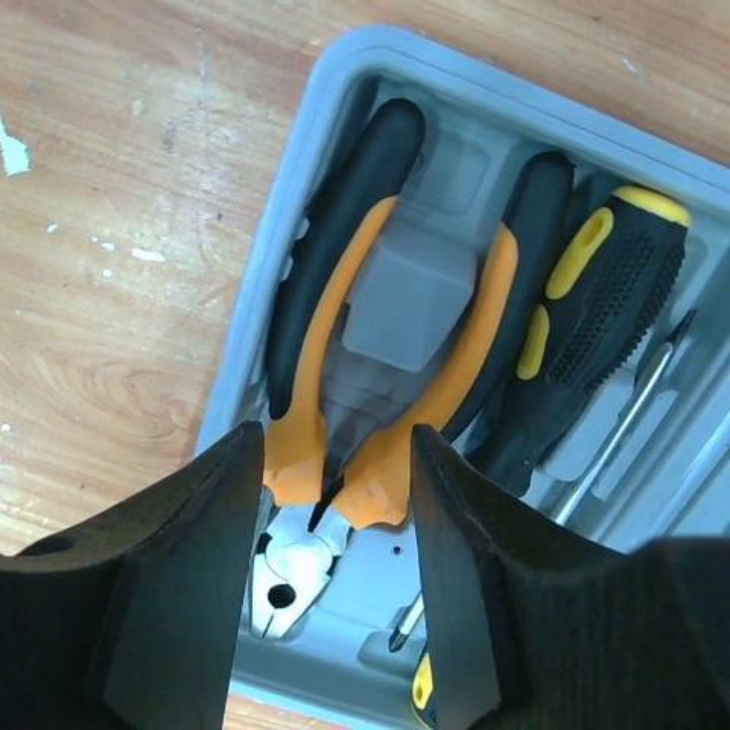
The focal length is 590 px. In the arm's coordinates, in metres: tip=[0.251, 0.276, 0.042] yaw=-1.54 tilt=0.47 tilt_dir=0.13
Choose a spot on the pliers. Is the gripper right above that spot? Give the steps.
Pliers: pixel (362, 487)
Going straight down, the gripper lands at: (341, 400)
Error right in the image ≈ 0.007 m
Error up in the image ≈ -0.015 m
Image right, in the arm's axes = (cos(yaw), sin(yaw)) = (cos(-1.54), sin(-1.54)) = (0.031, -1.000)
Image up, in the arm's axes = (-sin(yaw), cos(yaw)) = (1.000, 0.031)
Move = error right × image right + error up × image up = 0.007 × (0.031, -1.000) + (-0.015) × (1.000, 0.031) = (-0.015, -0.007) m
New position = tip + move = (0.251, 0.276) + (-0.015, -0.007) = (0.236, 0.269) m
Length of the move = √((-0.015)² + (-0.007)²) = 0.017 m
Lined up (within 0.02 m)? 0.017 < 0.02, so yes
